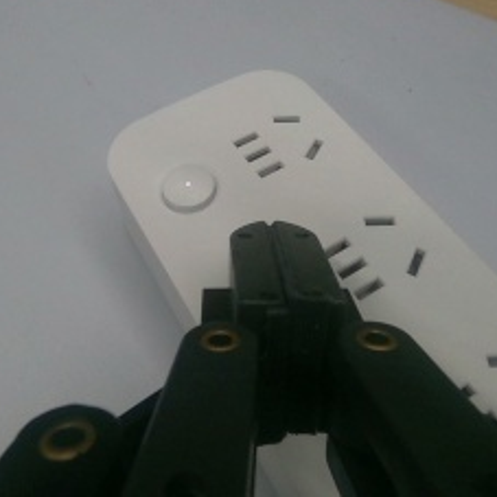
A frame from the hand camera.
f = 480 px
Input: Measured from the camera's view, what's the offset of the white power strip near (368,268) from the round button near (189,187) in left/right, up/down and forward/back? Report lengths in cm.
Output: 4.4 right, 2.1 down and 1.2 back
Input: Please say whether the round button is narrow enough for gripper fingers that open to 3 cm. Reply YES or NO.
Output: YES.
